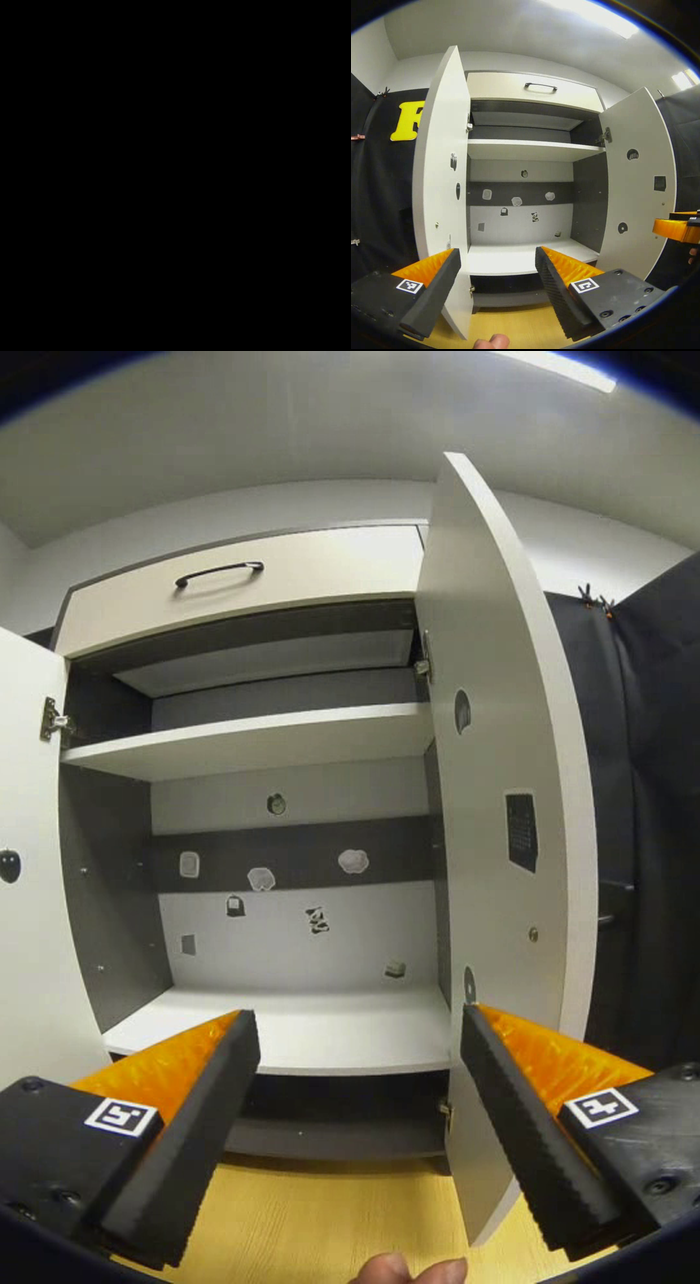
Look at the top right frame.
What distance is the black handle near 541,85 from the camera at, in cm? A rough figure will do. 47 cm
From where this photo was taken, how far away is the spot at pixel 520,104, in cm? A rough figure will do. 47 cm
Pick the farther one: the spot at pixel 496,63 or the white shoe cabinet near 521,150. the spot at pixel 496,63
The spot at pixel 543,235 or the spot at pixel 606,142: which one is farther away from the camera? the spot at pixel 543,235
